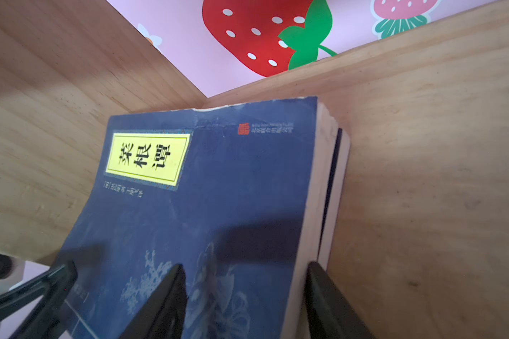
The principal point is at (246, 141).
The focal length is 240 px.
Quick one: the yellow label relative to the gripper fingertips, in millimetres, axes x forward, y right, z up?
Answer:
[69, -65, 41]
